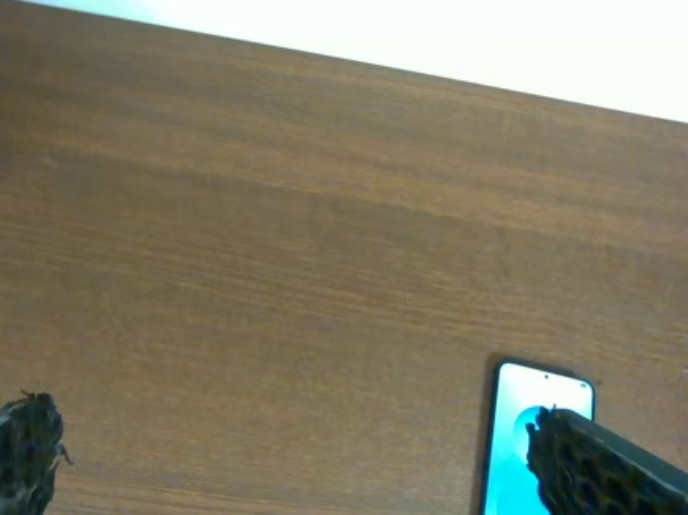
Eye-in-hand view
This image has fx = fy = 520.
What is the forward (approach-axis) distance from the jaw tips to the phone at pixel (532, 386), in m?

0.231

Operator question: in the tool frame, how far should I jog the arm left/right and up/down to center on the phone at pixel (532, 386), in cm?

right by 17.1, down by 18.9

